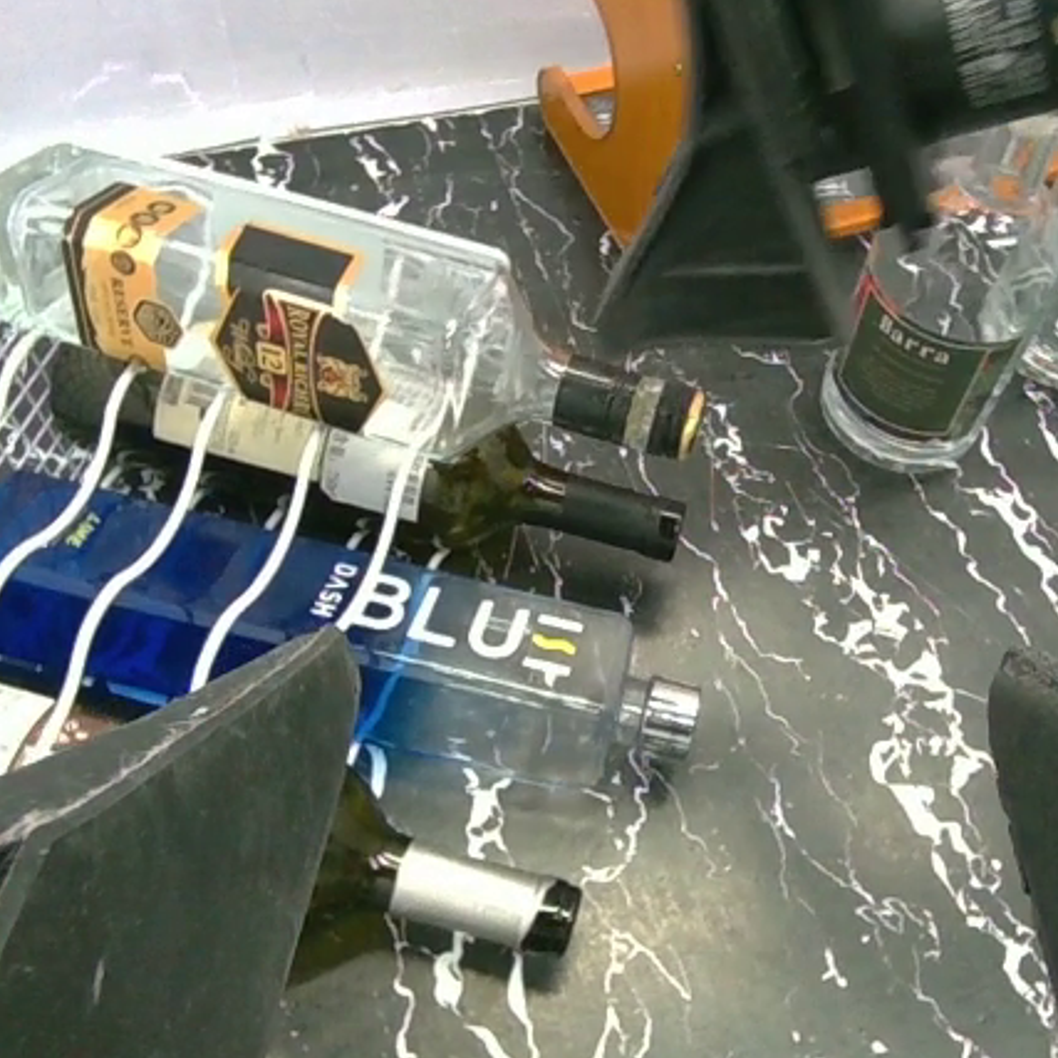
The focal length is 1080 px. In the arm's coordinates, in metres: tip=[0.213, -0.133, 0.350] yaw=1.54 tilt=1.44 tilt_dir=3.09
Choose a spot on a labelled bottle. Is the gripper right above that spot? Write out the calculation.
Labelled bottle: pixel (506, 692)
Going straight down, the gripper lands at: (564, 1007)
Offset right in the picture: about -0.032 m
Offset up in the picture: about 0.104 m
Picture right, in the arm's axes = (cos(yaw), sin(yaw)) = (cos(1.54), sin(1.54)) = (0.031, 1.000)
Picture up, in the arm's axes = (-sin(yaw), cos(yaw)) = (-1.000, 0.031)
Move = offset right * picture right + offset up * picture up = -0.032 * (0.031, 1.000) + 0.104 * (-1.000, 0.031) = (-0.105, -0.029) m
Goal = tip + move = (0.213, -0.133) + (-0.105, -0.029) = (0.108, -0.162) m
Distance to move = sqrt((-0.105)^2 + (-0.029)^2) = 0.109 m
Lined up (within 0.02 m)? 0.109 >= 0.02, so no
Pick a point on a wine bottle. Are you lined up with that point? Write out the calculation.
Wine bottle: pixel (281, 296)
Going straight down, the gripper lands at: (564, 1007)
Offset right in the picture: about -0.120 m
Offset up in the picture: about 0.206 m
Picture right, in the arm's axes = (cos(yaw), sin(yaw)) = (cos(1.54), sin(1.54)) = (0.031, 1.000)
Picture up, in the arm's axes = (-sin(yaw), cos(yaw)) = (-1.000, 0.031)
Move = offset right * picture right + offset up * picture up = -0.120 * (0.031, 1.000) + 0.206 * (-1.000, 0.031) = (-0.210, -0.114) m
Goal = tip + move = (0.213, -0.133) + (-0.210, -0.114) = (0.003, -0.247) m
Distance to move = sqrt((-0.210)^2 + (-0.114)^2) = 0.239 m
Lined up (within 0.02 m)? 0.239 >= 0.02, so no
